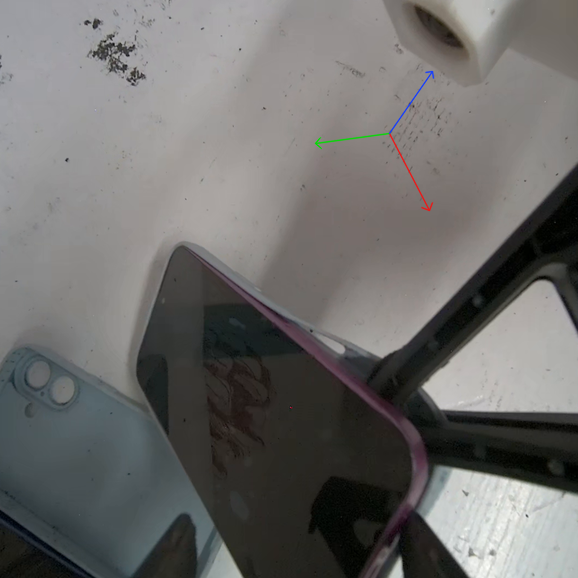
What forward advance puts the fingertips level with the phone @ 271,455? 23 millimeters
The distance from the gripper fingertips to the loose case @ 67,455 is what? 164 millimeters
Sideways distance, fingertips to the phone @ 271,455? 6 millimeters to the left
